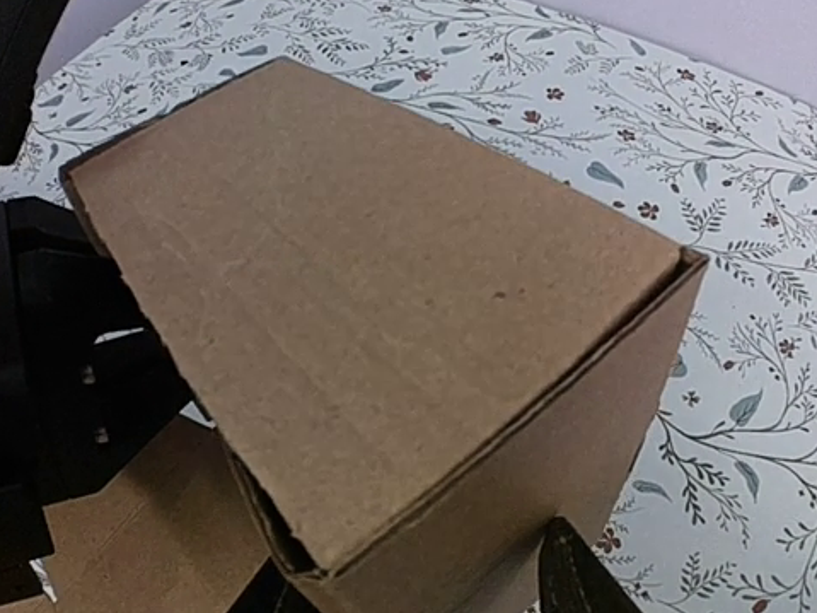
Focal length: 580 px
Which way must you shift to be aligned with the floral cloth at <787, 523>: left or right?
right

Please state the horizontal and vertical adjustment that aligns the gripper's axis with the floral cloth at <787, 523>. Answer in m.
right by 0.215m, down by 0.172m

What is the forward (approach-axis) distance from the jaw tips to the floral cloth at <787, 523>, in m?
approx. 0.112m

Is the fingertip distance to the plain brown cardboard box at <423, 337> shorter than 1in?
nope

